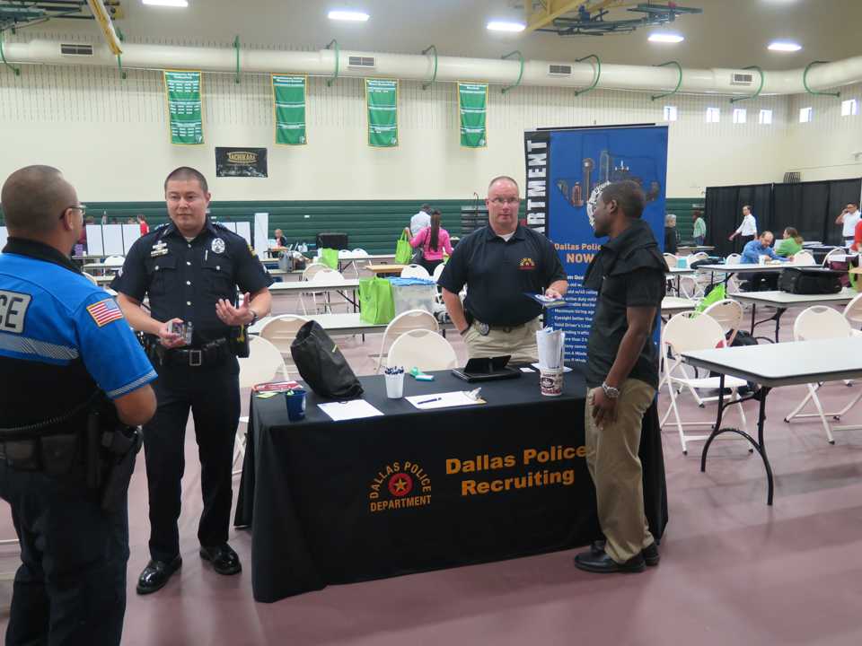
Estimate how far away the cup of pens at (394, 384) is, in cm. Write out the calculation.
Edges: (394, 366), (394, 399)
Physical span ≈ 14.1 cm
Span in pixels = 399 - 366 = 33 px
Focal length ≈ 670 px
Distance from the camera = focal length · physical span / span in pixels = 670 · 14.1 / 33 = 286.3 cm
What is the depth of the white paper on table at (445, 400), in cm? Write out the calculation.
Edges: (411, 404), (481, 395)
Physical span ≈ 30.1 cm
Span in pixels = √((481 - 411)² + (404 - 395)²) = 71 px
Distance from the camera = focal length · physical span / span in pixels = 670 · 30.1 / 71 = 284.0 cm
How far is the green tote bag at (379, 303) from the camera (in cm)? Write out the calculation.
Edges: (376, 276), (376, 324)
Physical span ≈ 38.7 cm
Span in pixels = 324 - 276 = 48 px
Distance from the camera = focal length · physical span / span in pixels = 670 · 38.7 / 48 = 540.2 cm
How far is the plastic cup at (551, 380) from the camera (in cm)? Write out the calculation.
Edges: (551, 368), (551, 396)
Physical span ≈ 12.1 cm
Span in pixels = 396 - 368 = 28 px
Distance from the camera = focal length · physical span / span in pixels = 670 · 12.1 / 28 = 289.5 cm
